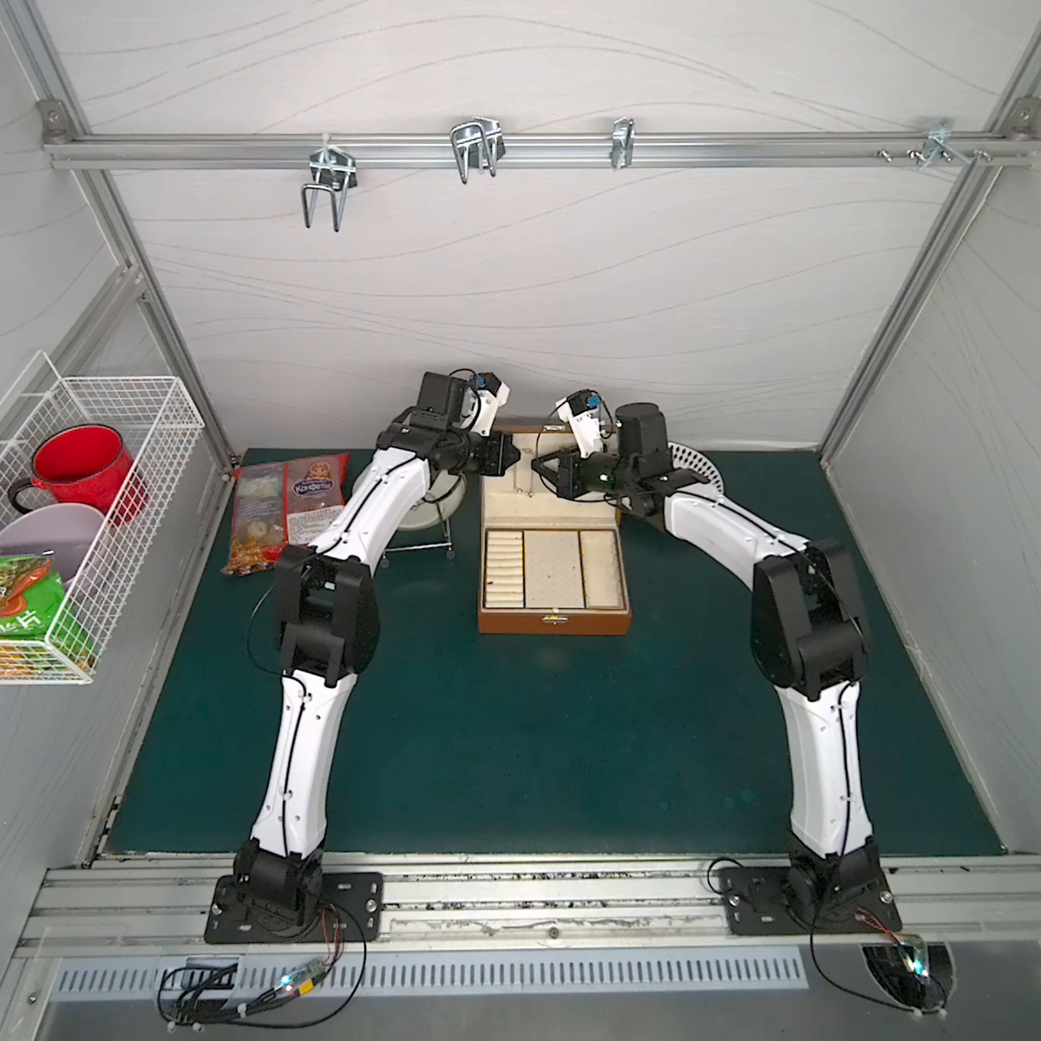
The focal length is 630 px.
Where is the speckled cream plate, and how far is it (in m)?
(442, 495), 0.904 m
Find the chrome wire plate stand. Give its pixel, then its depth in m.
(448, 545), 1.068 m
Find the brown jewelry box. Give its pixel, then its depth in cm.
(553, 565), 99.9 cm
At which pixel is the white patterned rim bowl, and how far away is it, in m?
(682, 457), 1.201 m
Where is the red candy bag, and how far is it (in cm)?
(278, 506), 109.5 cm
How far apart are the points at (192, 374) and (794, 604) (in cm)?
100.1
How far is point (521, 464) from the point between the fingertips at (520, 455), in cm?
1.6
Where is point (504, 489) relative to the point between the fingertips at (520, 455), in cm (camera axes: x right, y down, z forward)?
-2.4, 5.2, 4.2
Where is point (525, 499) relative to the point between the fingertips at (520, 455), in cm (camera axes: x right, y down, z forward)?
1.0, 6.7, 5.0
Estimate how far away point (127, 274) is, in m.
0.927
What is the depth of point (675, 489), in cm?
75.7
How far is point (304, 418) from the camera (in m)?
1.183
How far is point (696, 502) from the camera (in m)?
0.728
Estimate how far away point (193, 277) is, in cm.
98.5
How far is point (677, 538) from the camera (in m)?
0.765
